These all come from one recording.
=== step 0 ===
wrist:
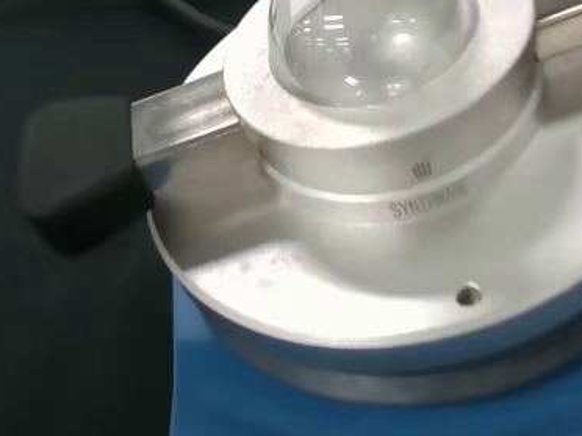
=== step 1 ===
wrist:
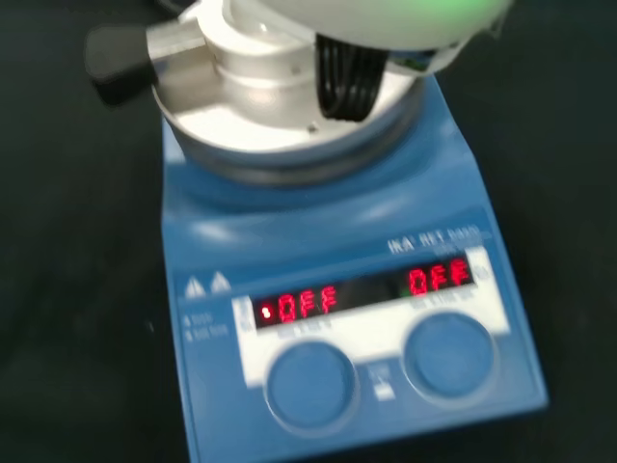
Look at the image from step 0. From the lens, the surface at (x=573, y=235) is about 23 cm away.
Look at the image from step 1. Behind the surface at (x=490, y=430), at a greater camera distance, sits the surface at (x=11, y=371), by 5 cm.
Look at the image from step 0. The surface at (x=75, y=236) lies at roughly 25 cm from the camera.
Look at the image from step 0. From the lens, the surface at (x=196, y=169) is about 26 cm away.
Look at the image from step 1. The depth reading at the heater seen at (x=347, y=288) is 28 cm.
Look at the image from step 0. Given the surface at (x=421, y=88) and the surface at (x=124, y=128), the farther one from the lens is the surface at (x=124, y=128).
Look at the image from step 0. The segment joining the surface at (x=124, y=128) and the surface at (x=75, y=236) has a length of 3 cm.
